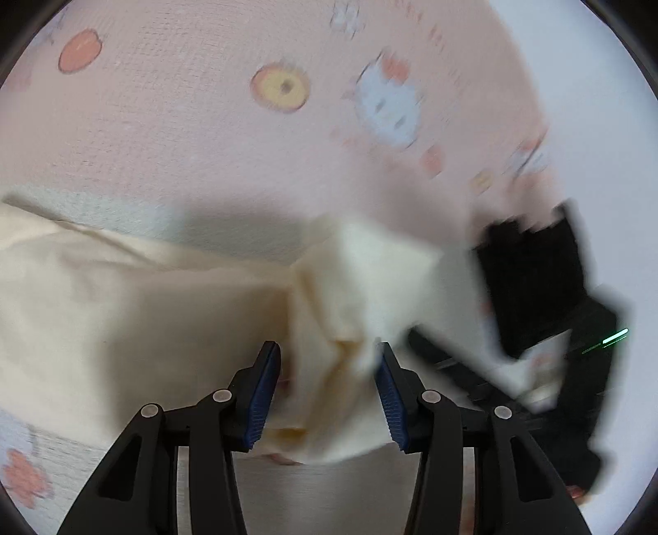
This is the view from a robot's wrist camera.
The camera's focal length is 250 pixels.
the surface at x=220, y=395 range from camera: 73 mm
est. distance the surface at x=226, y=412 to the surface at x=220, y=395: 7 mm
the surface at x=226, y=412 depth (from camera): 67 mm
